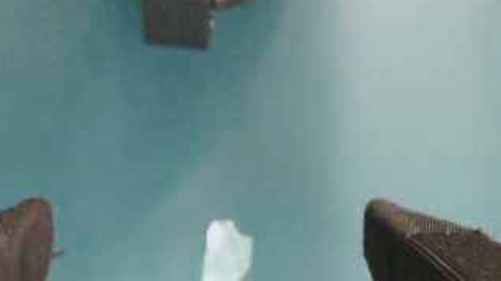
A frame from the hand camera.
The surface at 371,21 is 0.0 centimeters above the table.
